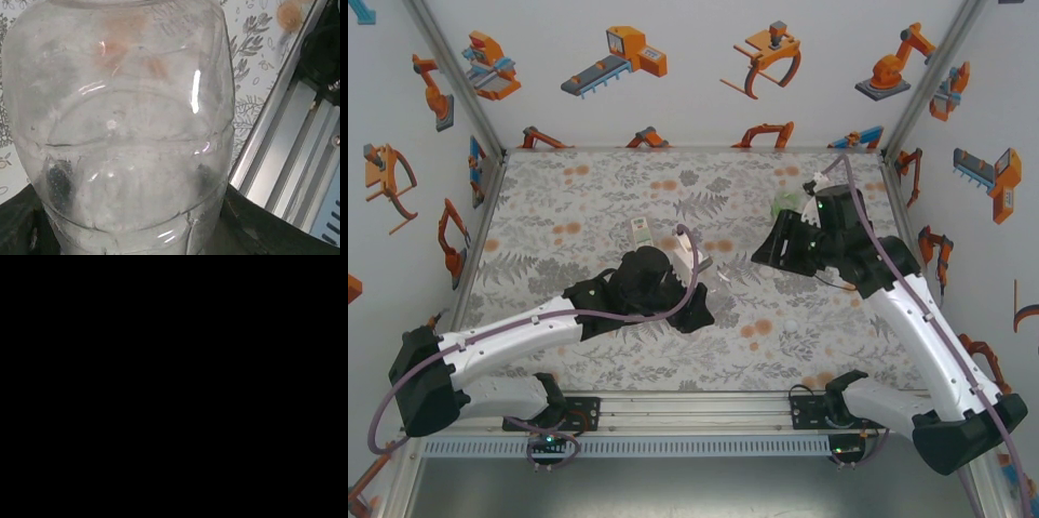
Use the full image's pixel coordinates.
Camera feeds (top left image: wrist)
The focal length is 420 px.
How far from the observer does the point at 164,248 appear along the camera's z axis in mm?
86

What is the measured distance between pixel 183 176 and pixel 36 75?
35 millimetres

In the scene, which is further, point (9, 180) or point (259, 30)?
point (259, 30)

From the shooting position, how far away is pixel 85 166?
0.257ft

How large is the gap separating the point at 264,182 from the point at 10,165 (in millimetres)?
207

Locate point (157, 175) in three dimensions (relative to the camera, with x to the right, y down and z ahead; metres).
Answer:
(-0.003, 0.009, 0.081)

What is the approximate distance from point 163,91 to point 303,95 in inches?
12.98

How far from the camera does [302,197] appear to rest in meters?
0.373

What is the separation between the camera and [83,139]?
7.8 centimetres

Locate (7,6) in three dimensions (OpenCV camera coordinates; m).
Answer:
(-0.117, -0.087, 0.289)

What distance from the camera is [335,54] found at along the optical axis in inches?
15.26

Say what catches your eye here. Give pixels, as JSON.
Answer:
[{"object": "plain clear bottle", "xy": [119, 99]}]

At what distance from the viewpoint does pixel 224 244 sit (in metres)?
0.098

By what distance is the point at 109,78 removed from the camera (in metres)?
0.078

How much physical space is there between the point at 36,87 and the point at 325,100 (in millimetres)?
359

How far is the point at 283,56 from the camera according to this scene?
38.1cm

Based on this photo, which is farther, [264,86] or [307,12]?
[307,12]

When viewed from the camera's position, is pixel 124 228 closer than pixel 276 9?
Yes
